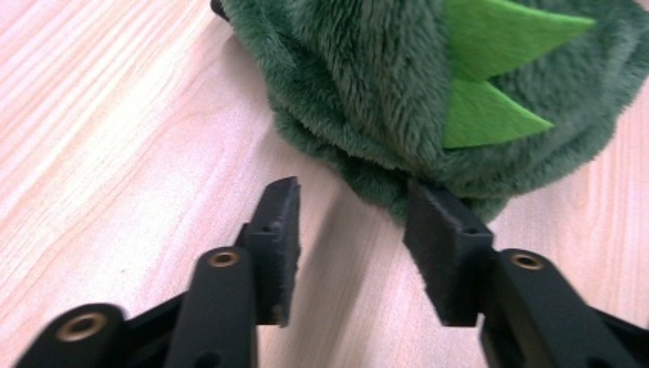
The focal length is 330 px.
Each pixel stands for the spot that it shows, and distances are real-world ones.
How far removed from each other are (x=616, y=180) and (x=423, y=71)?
14.5cm

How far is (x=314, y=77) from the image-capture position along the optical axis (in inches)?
4.07

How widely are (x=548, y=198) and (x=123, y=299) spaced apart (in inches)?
7.18

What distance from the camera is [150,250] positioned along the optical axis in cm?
12.6

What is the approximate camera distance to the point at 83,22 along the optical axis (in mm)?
164

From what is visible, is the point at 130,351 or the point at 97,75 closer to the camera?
the point at 130,351

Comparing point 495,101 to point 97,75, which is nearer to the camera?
point 495,101

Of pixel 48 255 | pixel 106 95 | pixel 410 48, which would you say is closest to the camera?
pixel 410 48

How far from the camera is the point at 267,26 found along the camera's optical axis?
104 mm

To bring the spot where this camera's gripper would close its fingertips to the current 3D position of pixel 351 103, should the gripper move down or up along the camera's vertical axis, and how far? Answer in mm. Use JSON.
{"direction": "up", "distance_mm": 31}

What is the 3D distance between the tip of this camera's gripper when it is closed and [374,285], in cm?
3.7

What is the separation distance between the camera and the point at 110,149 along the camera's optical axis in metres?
0.140

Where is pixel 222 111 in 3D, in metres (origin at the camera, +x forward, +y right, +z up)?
(0.152, -0.047, 0.033)

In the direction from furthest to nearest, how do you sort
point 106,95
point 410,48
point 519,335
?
point 106,95 → point 410,48 → point 519,335

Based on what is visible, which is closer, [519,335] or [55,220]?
[519,335]

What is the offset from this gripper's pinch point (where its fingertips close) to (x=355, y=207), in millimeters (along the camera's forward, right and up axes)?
(27, 4, -2)

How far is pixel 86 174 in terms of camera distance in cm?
13.4

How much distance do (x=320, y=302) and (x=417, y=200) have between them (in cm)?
5.9

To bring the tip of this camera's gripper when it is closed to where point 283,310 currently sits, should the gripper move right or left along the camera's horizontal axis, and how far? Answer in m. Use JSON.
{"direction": "left", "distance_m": 0.019}

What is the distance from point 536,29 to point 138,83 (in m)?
0.156

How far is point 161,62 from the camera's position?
15.9 centimetres

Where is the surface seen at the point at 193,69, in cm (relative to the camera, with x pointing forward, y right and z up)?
(15.9, -6.3, 5.5)

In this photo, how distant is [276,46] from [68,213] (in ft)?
0.338

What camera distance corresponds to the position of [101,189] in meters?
0.133

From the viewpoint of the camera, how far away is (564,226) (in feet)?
0.485

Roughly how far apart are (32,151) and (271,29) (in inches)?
4.49

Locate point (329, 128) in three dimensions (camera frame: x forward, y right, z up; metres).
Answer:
(0.107, 0.002, 0.018)
